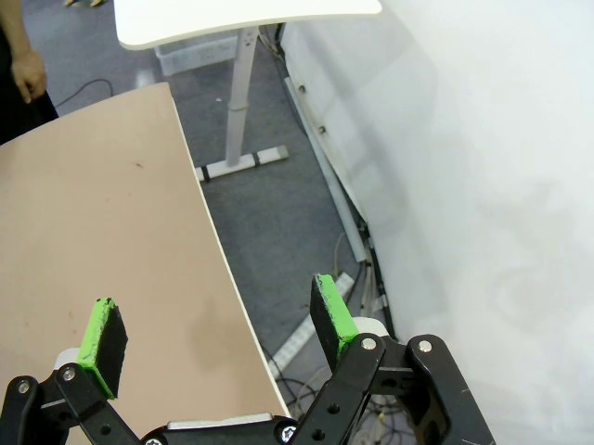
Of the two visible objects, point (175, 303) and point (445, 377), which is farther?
point (175, 303)

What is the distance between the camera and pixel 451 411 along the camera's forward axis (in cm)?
7.3

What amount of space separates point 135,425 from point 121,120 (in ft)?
1.486

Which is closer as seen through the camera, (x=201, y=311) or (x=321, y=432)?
(x=321, y=432)

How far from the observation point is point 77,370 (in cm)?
8.0

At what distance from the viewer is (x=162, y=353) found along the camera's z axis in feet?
1.248

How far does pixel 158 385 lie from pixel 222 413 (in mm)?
88

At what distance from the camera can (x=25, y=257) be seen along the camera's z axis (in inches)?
15.36

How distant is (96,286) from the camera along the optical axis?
0.395 meters

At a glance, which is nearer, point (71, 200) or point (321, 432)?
point (321, 432)

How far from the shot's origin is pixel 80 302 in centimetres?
38.5

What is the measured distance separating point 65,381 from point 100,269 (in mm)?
384

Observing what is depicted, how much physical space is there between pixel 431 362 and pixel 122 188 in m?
0.470

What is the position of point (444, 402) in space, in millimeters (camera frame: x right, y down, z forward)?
(39, 46, 76)

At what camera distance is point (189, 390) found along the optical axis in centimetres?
37.0

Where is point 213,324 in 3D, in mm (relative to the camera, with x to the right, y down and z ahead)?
(-105, 118, 401)

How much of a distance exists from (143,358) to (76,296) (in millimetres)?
129

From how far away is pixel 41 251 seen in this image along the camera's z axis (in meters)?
0.397

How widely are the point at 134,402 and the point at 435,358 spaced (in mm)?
405

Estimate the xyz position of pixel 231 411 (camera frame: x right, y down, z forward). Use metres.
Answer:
(-0.081, 0.224, 0.369)

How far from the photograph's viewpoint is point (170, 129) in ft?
1.575
